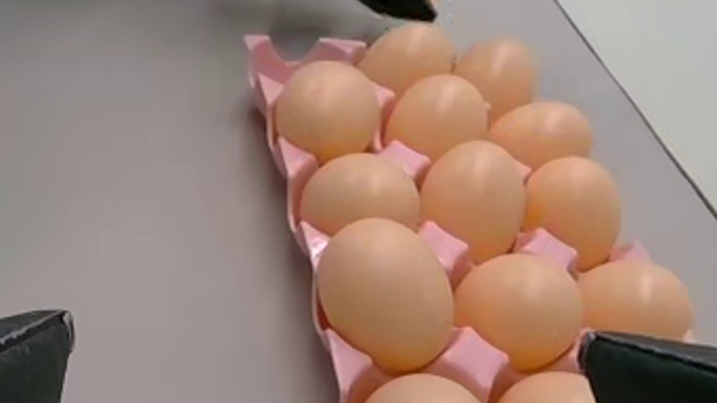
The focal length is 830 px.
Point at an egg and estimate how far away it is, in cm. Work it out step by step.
Pixel: (384, 294)
Edges: (333, 239), (441, 348)
Apparent span = √((441 - 333)² + (348 - 239)²) = 153 px
True span ≈ 4.7 cm
Depth = focal length · true span / apparent span = 830 · 4.7 / 153 = 25.5 cm
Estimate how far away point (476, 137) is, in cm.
33.2
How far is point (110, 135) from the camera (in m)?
0.34
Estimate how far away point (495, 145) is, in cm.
31.2
